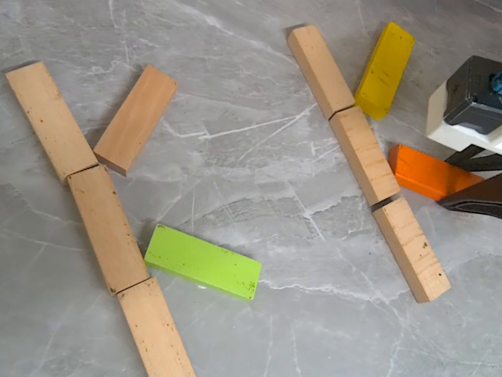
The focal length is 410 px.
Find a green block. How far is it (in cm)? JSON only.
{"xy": [202, 260], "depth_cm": 26.6}
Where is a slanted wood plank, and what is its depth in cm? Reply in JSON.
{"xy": [136, 121], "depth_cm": 28.0}
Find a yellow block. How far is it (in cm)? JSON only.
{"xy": [384, 70], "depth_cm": 36.2}
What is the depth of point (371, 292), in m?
0.312
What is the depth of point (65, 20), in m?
0.299
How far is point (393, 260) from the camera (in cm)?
32.6
